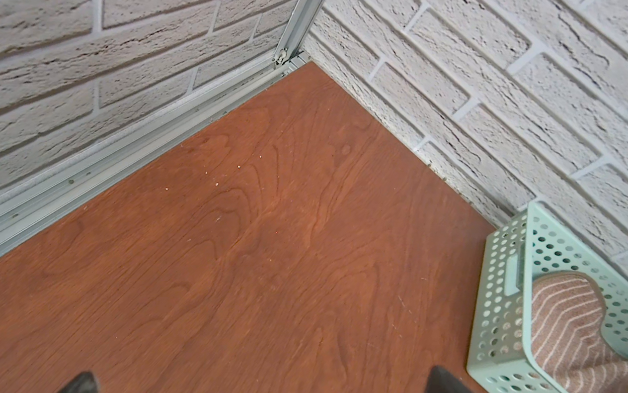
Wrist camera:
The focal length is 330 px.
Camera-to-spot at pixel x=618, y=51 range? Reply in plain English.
The z-distance from the camera to the spot at pixel x=618, y=51 is 455 millimetres.

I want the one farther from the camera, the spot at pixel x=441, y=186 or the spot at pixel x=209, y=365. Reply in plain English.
As for the spot at pixel x=441, y=186 and the spot at pixel x=209, y=365, the farther away is the spot at pixel x=441, y=186.

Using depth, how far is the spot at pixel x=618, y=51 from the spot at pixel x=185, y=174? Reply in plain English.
The actual distance between the spot at pixel x=618, y=51 and the spot at pixel x=185, y=174 is close to 530 millimetres.

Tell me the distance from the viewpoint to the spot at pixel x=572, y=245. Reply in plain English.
The estimated depth of the spot at pixel x=572, y=245 from the camera is 533 millimetres.

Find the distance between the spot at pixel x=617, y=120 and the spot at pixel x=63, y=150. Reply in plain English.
Measured in 3D, the distance from the spot at pixel x=617, y=120 to the spot at pixel x=63, y=150 is 670 millimetres.

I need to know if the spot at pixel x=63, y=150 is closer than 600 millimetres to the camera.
Yes

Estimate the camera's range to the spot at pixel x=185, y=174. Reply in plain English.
The distance from the camera to the spot at pixel x=185, y=174 is 347 millimetres.

